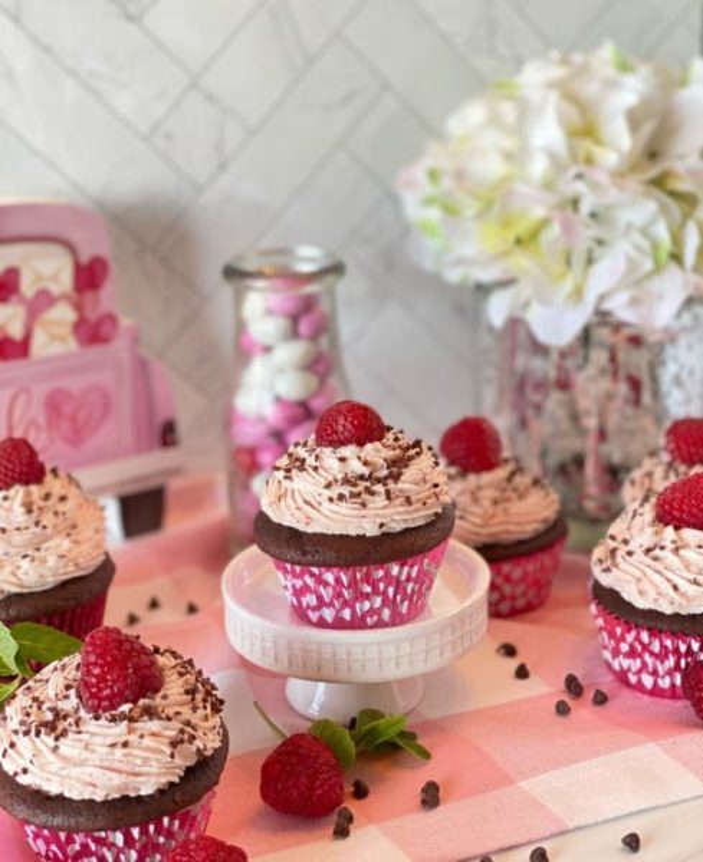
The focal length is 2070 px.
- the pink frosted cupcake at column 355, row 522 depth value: 77.3 cm
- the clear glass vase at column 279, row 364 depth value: 97.7 cm
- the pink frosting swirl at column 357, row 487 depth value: 77.7 cm
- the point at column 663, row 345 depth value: 100.5 cm
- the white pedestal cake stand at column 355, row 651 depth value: 78.1 cm
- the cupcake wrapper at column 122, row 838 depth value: 69.9 cm
